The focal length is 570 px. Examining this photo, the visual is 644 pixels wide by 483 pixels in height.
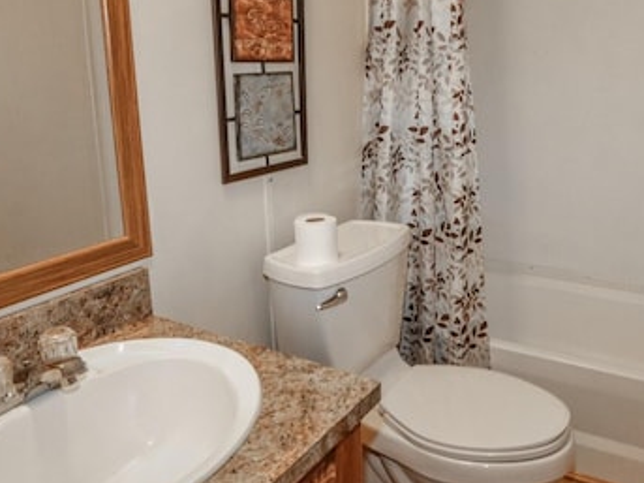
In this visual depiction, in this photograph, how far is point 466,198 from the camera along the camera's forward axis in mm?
1807

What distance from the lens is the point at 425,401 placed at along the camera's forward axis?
1572 millimetres

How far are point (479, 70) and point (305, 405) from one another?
1.86 m

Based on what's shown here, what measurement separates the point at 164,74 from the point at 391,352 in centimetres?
98

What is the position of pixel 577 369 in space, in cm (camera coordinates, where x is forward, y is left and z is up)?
(184, -86, -43)

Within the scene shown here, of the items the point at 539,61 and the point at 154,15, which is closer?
the point at 154,15

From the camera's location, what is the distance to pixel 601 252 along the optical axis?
2.27 metres

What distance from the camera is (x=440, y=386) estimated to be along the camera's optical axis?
64.5 inches

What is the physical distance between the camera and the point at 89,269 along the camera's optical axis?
1192mm

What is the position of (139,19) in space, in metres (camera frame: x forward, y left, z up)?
(1.21, 0.36, 0.46)

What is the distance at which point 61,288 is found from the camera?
45.3 inches

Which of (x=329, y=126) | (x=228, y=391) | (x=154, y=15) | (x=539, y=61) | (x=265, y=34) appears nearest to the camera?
(x=228, y=391)

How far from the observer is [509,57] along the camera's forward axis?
2.26m

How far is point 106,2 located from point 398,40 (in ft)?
3.07

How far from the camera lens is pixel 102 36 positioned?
1156 mm

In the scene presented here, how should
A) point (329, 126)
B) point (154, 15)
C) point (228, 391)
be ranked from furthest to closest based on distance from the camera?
point (329, 126) > point (154, 15) > point (228, 391)

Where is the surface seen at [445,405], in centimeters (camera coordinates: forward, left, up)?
(156, -34, -44)

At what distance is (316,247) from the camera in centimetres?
144

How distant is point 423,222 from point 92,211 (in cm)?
104

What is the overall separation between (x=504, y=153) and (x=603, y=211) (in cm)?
49

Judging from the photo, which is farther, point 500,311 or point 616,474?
point 500,311

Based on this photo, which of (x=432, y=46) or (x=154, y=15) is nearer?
(x=154, y=15)

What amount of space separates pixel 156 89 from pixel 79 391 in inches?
24.2
